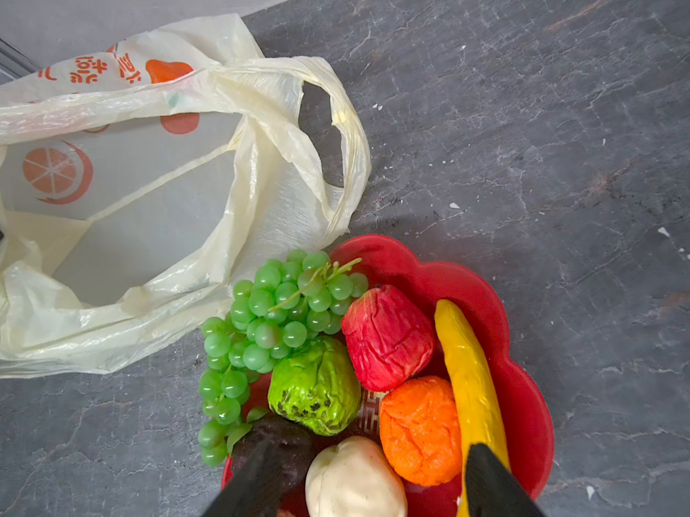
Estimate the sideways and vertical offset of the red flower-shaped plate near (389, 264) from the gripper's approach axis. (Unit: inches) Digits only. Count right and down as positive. +0.6, +1.7
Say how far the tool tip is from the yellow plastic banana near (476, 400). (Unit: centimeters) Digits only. 13.7
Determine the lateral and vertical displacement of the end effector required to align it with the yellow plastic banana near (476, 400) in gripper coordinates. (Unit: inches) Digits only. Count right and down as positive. +2.6, +3.1
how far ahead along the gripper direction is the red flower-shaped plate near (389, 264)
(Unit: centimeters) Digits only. 19.3
